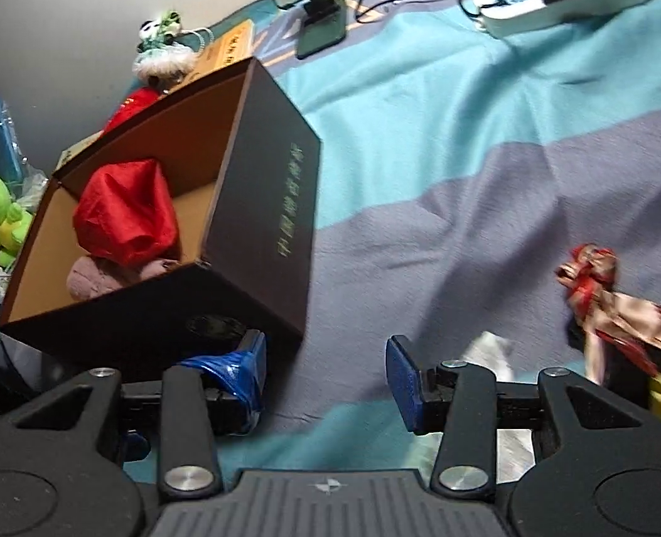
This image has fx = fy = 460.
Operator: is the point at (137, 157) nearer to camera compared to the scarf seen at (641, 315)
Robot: No
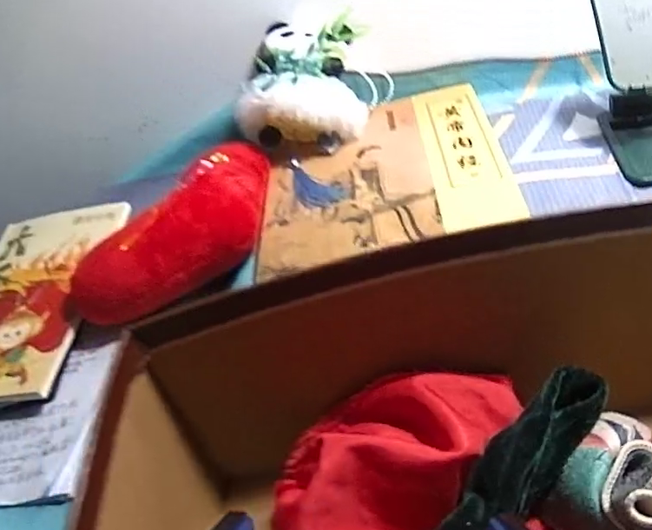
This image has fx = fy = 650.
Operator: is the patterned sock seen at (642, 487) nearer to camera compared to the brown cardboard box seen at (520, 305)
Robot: Yes
